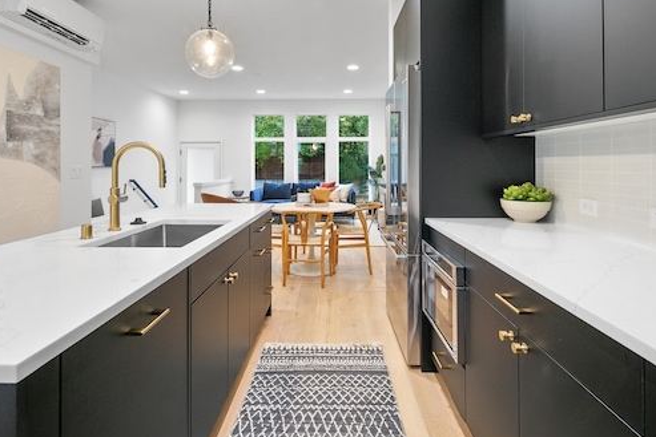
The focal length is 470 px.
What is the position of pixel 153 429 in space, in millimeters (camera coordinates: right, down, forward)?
(-430, 522, 1148)

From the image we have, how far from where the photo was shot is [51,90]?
4269 mm

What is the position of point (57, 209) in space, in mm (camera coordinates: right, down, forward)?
(-2529, -86, 4389)

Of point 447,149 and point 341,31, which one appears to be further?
point 341,31

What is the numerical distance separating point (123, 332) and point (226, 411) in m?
1.31

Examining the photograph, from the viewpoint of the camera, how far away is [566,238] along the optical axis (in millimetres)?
1861

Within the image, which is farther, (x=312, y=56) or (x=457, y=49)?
(x=312, y=56)

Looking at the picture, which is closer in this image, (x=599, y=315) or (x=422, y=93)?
(x=599, y=315)

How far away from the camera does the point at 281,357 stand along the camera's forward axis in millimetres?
2779

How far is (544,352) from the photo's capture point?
112cm

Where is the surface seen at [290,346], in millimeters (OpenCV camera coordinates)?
(-238, 814, 2985)

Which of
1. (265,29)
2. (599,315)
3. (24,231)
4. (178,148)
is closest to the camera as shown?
(599,315)

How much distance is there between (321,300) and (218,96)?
6815 mm

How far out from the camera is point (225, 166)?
1035 cm

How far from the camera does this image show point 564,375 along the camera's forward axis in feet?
3.34

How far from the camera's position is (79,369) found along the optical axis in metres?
0.82

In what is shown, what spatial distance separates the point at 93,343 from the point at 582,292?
3.25ft

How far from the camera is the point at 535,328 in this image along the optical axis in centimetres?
117

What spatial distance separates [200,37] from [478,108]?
183cm

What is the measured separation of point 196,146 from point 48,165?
6272mm

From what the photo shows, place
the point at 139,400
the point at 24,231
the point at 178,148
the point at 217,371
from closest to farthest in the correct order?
the point at 139,400 → the point at 217,371 → the point at 24,231 → the point at 178,148

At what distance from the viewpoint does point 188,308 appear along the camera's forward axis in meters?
1.44

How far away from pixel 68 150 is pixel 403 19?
11.3 ft
